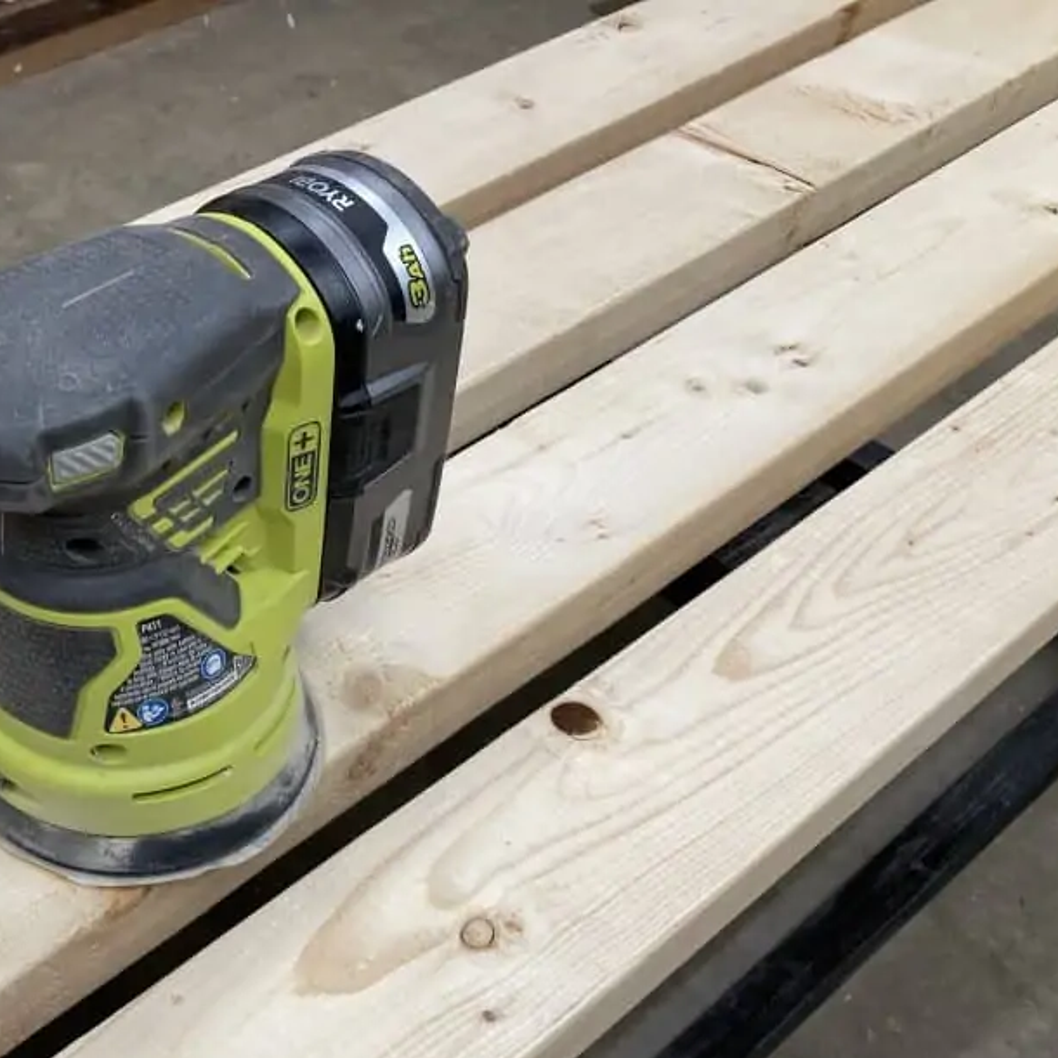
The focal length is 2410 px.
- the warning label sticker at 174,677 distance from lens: 76.5 centimetres
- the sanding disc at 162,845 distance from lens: 81.2 centimetres
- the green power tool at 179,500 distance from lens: 74.1 centimetres
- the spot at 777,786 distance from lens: 86.0 centimetres
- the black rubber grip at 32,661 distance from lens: 75.9 centimetres
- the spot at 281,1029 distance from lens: 78.8 centimetres
